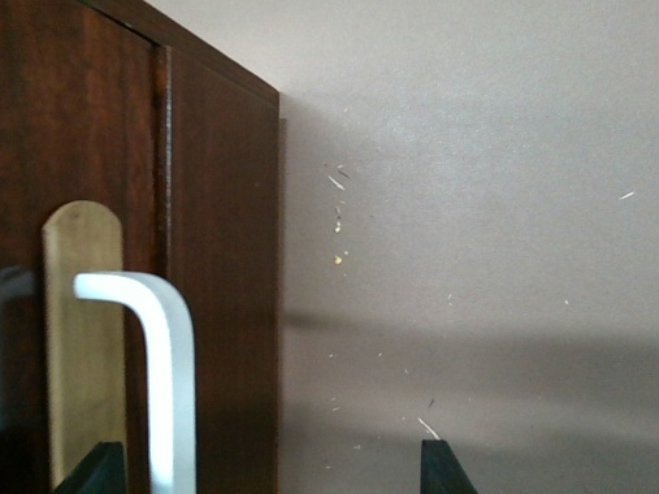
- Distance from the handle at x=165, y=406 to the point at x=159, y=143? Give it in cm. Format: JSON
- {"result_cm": 9.5}
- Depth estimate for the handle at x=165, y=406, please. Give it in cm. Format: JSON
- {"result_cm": 13.3}
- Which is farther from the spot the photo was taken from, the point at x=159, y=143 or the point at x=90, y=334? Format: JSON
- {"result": "point at x=159, y=143"}
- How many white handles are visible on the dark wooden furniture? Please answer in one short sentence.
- There is one white handle visible.
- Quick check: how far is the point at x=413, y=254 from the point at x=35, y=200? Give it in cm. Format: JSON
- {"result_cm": 18.5}
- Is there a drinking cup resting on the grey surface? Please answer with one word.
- No
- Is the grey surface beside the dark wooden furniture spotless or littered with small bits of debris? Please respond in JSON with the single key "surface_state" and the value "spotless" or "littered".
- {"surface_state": "littered"}
